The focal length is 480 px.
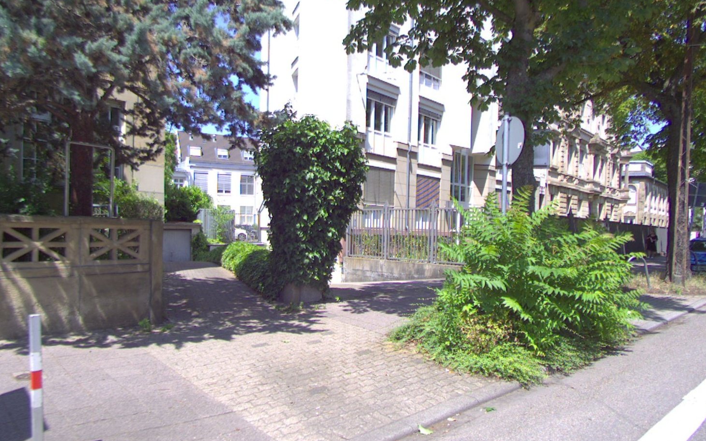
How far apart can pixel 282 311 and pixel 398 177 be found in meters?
14.1

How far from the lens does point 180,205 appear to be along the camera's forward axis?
34735mm

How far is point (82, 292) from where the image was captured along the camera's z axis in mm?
5674

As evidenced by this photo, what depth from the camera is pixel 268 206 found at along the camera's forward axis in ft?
28.5

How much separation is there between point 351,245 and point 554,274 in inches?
515

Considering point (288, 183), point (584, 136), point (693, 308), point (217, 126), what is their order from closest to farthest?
point (217, 126)
point (288, 183)
point (693, 308)
point (584, 136)

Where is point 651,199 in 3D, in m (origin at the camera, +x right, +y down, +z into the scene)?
(35.04, -2.32, 60.35)

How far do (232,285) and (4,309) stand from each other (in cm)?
548

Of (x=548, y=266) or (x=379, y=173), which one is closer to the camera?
(x=548, y=266)

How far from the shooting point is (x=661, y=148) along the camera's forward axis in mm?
25770

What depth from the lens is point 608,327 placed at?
706cm

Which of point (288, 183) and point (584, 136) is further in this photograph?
point (584, 136)

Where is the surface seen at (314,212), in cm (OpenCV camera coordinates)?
(-66, -12, 808)

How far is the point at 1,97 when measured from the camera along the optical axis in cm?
569

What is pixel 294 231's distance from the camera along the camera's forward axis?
26.5 ft

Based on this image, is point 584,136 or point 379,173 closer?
point 379,173

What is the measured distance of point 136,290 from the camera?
6194 millimetres

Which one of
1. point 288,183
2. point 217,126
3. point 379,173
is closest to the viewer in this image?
point 217,126

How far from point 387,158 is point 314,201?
12.8m

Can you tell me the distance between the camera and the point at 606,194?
1799 inches

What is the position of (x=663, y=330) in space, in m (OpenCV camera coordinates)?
(5.06, 1.75, 8.31)

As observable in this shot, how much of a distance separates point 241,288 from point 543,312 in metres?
6.25

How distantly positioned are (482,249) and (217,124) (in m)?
3.48
